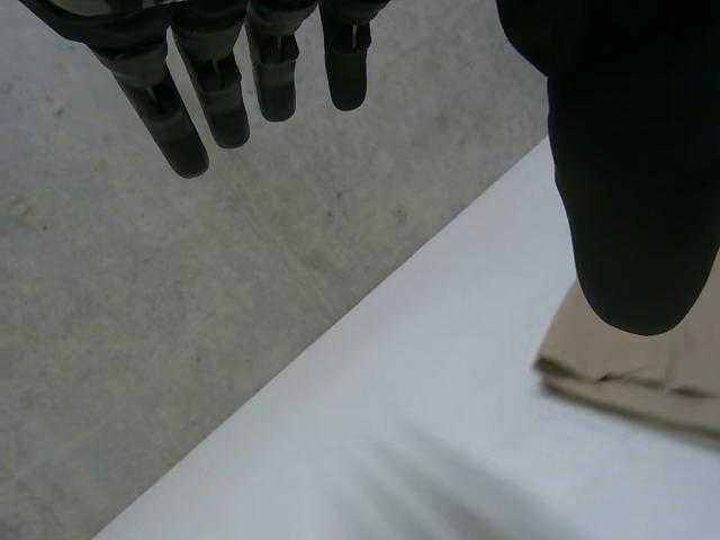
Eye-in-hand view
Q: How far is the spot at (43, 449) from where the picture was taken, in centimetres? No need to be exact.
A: roughly 59 centimetres
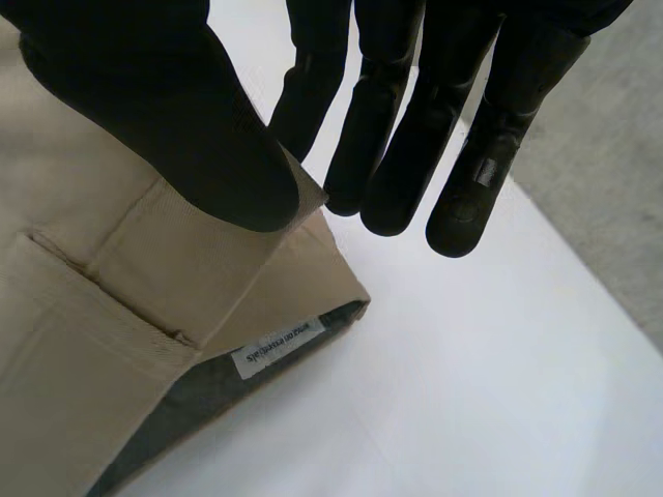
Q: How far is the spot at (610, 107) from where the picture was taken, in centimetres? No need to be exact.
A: roughly 57 centimetres
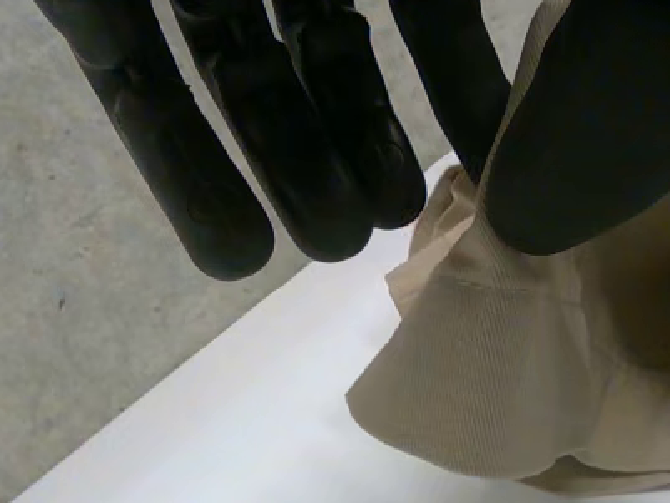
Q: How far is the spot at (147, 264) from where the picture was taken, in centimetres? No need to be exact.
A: roughly 56 centimetres
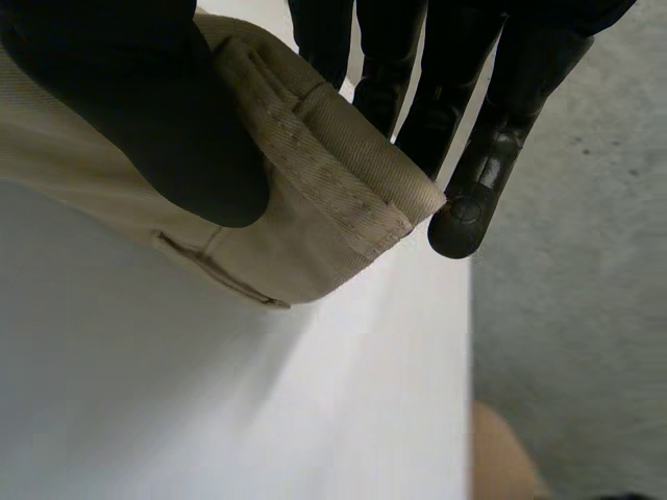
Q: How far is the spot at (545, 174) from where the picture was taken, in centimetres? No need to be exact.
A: roughly 64 centimetres
